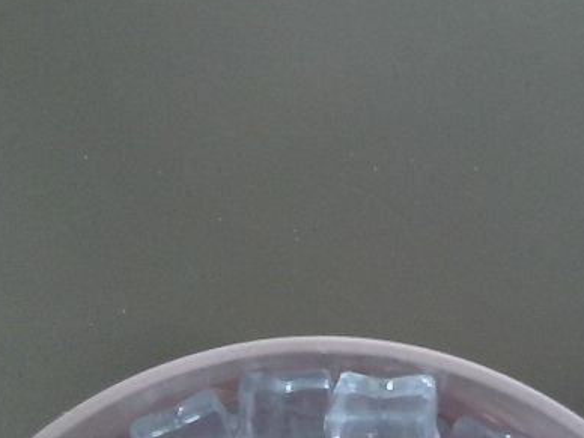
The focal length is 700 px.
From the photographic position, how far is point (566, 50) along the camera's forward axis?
25.3 cm

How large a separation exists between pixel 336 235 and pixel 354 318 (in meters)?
0.03

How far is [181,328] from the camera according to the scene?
0.832 ft

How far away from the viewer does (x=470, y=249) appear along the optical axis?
24.5 centimetres

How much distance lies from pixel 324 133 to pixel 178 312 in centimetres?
8.4

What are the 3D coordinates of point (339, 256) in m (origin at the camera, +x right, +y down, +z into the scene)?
(0.017, 0.013, 0.251)

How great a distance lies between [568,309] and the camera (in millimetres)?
236

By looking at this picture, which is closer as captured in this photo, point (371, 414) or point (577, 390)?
point (371, 414)

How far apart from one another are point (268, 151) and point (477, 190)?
7.7 cm

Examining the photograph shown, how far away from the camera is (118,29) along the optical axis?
10.93 inches

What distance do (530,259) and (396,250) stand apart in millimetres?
48

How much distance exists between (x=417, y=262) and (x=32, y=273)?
5.50 inches

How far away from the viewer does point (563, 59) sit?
0.25 metres

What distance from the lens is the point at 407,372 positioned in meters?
0.15

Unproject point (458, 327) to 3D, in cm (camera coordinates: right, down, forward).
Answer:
(5.8, 3.8, 24.0)

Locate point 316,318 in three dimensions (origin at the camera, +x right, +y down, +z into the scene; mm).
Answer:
(9, 35, 248)

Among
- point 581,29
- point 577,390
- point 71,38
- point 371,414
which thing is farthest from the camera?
point 71,38

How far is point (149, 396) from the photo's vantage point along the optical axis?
0.16 m

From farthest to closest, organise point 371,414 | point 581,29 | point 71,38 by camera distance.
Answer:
point 71,38 > point 581,29 > point 371,414

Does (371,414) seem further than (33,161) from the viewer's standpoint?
No

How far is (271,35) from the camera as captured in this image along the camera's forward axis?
26.9 cm

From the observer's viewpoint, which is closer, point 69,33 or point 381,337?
point 381,337
